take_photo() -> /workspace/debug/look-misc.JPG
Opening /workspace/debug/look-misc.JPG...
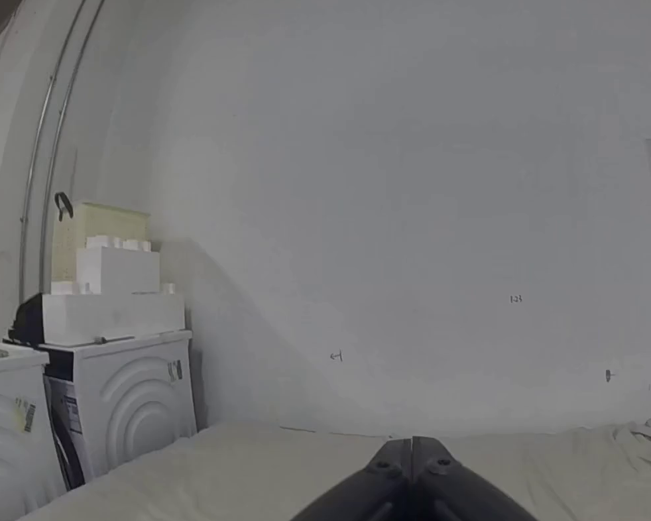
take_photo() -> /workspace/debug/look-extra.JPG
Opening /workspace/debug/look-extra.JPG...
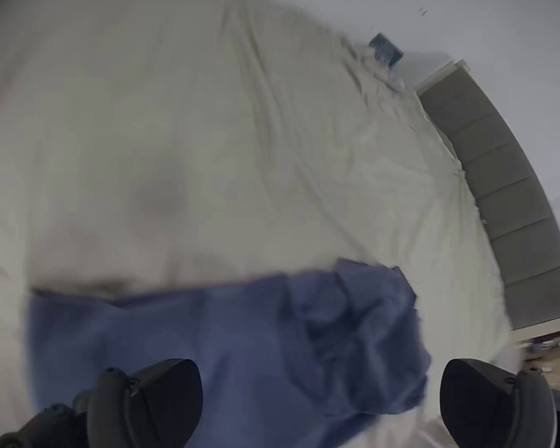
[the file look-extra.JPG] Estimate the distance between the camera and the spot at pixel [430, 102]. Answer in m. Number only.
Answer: 0.9
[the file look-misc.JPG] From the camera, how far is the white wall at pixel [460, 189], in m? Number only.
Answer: 1.2
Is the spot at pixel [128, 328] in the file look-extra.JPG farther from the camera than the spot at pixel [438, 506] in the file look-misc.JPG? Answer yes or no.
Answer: yes
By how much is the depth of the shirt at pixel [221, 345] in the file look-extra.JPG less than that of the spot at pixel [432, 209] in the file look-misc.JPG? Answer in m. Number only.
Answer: 1.1
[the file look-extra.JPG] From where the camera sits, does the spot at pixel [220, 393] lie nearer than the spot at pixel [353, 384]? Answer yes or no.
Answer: yes
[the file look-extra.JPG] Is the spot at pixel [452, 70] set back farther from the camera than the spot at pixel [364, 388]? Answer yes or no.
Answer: yes
